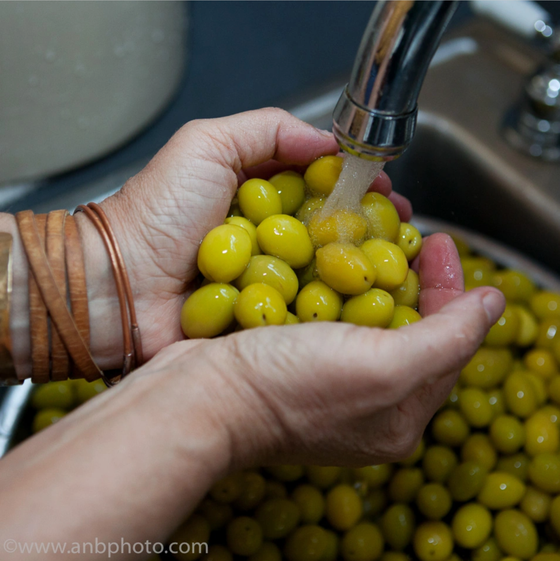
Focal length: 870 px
The true width of the green olive near x=398, y=526 is 2 cm.
The camera's distance to the yellow olive near x=270, y=276 comes out to 36 cm.
The camera sees the green olive near x=398, y=526 at a depth of 43 cm.
